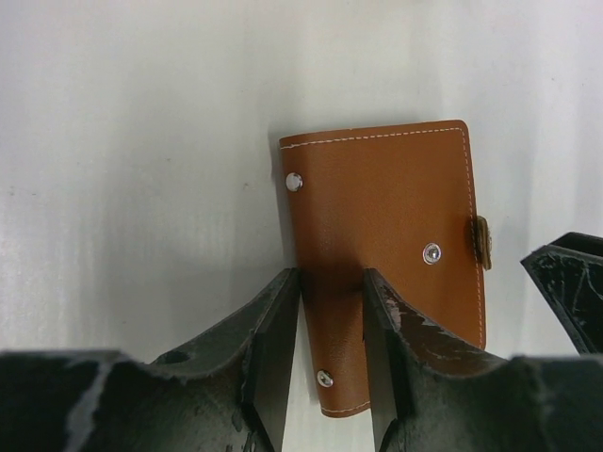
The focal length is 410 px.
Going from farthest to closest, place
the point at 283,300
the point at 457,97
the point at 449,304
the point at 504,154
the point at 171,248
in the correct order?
the point at 504,154 > the point at 457,97 > the point at 449,304 > the point at 171,248 > the point at 283,300

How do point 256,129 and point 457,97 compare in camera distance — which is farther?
point 457,97

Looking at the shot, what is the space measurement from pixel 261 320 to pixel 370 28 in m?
0.135

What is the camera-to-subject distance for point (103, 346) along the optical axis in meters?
0.125

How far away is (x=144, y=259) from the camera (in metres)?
0.130

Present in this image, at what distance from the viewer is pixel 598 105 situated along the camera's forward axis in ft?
0.878

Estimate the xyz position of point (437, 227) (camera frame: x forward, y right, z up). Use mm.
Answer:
(160, 55, -1)

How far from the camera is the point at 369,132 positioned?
147mm

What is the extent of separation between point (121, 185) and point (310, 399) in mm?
105

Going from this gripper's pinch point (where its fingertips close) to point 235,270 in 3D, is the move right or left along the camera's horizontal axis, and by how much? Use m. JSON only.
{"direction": "left", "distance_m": 0.033}

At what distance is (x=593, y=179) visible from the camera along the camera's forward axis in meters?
0.267

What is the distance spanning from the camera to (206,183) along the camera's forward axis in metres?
0.139

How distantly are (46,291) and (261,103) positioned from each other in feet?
0.293

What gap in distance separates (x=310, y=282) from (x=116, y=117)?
0.082m

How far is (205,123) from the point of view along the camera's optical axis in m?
0.138

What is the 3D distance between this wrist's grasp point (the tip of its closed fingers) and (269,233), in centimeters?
2.7

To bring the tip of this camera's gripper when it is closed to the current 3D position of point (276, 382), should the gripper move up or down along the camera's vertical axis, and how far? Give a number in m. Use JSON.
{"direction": "down", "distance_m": 0.019}

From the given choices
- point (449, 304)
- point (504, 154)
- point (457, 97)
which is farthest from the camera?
point (504, 154)

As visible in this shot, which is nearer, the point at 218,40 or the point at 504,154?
the point at 218,40

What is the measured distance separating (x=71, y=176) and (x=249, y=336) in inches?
2.93

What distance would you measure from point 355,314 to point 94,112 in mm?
108

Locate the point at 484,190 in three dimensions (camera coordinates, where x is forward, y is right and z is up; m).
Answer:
(0.210, 0.098, 0.019)

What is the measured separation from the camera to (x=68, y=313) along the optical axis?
0.121 m

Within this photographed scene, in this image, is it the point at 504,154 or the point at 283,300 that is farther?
the point at 504,154

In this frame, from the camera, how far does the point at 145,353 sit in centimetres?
13.1

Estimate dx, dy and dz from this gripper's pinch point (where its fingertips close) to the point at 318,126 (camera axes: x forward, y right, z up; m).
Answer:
(0.010, -0.003, 0.058)

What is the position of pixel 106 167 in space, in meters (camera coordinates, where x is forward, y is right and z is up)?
(0.125, -0.057, 0.017)
